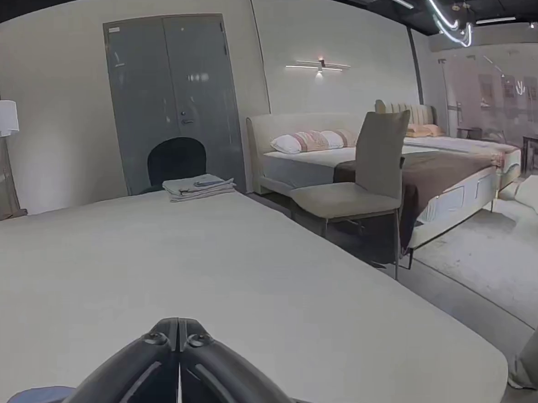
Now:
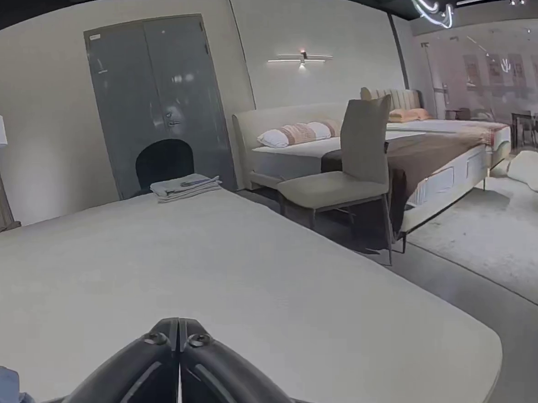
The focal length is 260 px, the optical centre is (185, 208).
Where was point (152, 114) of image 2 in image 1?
[165, 111]
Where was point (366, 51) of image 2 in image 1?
[384, 64]
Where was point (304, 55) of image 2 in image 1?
[322, 63]
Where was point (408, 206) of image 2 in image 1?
[418, 222]
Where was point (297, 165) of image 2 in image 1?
[309, 173]
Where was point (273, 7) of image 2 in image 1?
[294, 12]
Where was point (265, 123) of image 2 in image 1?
[279, 128]
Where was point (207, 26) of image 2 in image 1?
[227, 27]
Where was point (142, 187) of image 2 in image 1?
[153, 184]
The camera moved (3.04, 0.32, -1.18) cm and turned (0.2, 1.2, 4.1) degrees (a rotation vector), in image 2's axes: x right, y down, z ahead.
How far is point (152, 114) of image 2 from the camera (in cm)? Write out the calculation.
Match in image 1: (165, 111)
Lens distortion: small
With the camera's turn undone = (165, 111) rotated by (-0.2, -1.2, -4.1) degrees = (153, 114)
Shift in x = 153 - 152 = 1 px, too small to triangulate
Depth: about 289.0 cm
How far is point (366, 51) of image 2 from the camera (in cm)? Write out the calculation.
Match in image 1: (384, 64)
Lens distortion: too large to triangulate
Depth: about 318.4 cm
